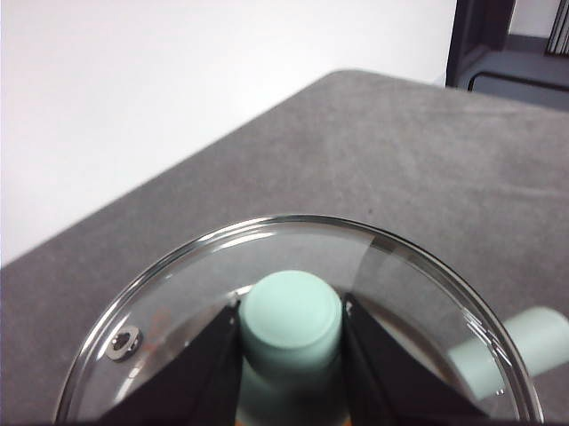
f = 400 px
Input: Camera-to-point at <443, 129> range?
(a) 1023 mm (b) 612 mm
Output: (b) 612 mm
Input: In this picture, how far from the camera is the point at <369, 177>?
(a) 901 mm (b) 533 mm
Output: (b) 533 mm
Input: Identify whichever of the point at <168, 366> and the point at <325, 200> lies farther from the camera.
(a) the point at <168, 366> (b) the point at <325, 200>
Output: (b) the point at <325, 200>
Input: what depth is the point at <488, 135> at
(a) 395 mm (b) 589 mm
Output: (b) 589 mm
Input: Where along the depth axis is the point at <29, 202>, counting from the camera?
(a) 244 mm (b) 1561 mm (c) 453 mm (d) 841 mm
Output: (c) 453 mm
Input: What depth would a depth sensor at the camera report for the point at <334, 409>?
(a) 56 mm (b) 114 mm
Output: (b) 114 mm
